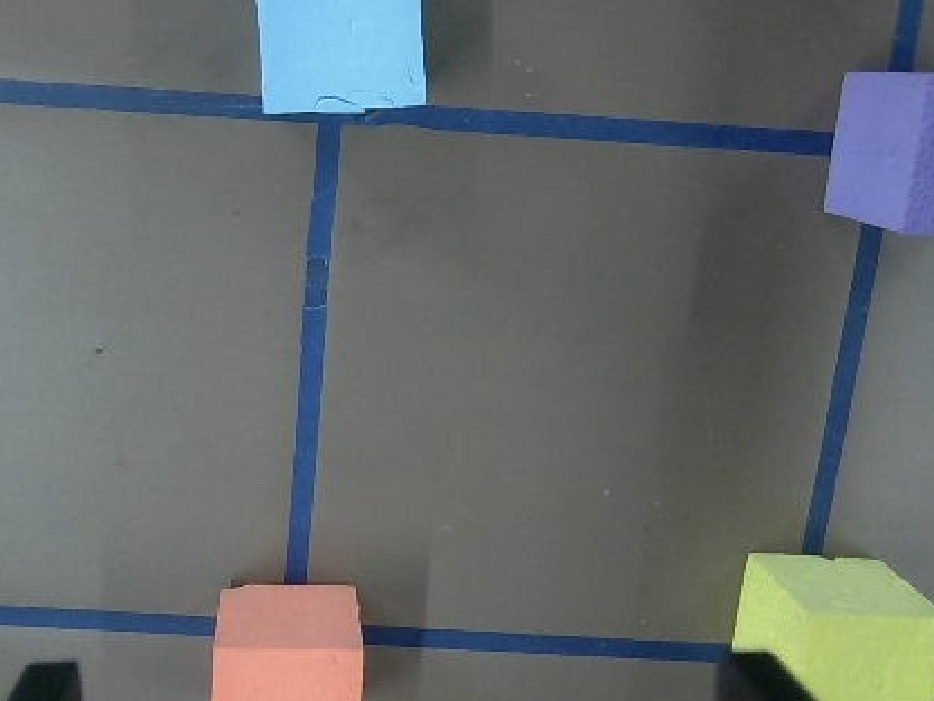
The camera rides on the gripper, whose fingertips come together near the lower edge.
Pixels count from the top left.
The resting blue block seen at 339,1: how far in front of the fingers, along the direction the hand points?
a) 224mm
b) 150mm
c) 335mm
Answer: a
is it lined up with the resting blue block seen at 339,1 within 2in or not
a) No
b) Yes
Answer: a
